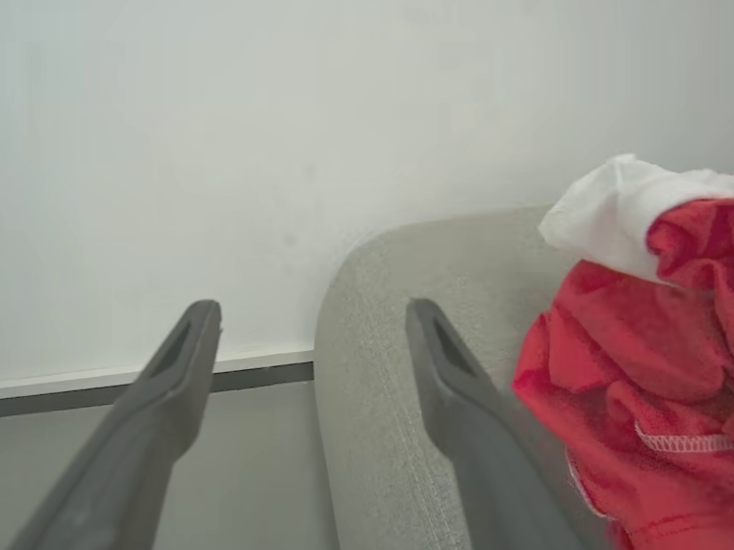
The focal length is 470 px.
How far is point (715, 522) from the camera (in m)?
0.168
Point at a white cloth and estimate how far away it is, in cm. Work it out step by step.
Position in the image: (595, 224)
Edges: (631, 274), (652, 165)
Span in the image = √((652 - 631)² + (274 - 165)²) = 111 px
Actual span ≈ 4.7 cm
Depth = focal length · actual span / span in the image = 470 · 4.7 / 111 = 19.9 cm
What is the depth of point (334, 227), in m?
0.567
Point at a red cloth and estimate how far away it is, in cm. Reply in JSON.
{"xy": [733, 390], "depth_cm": 17.4}
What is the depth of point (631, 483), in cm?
17.8
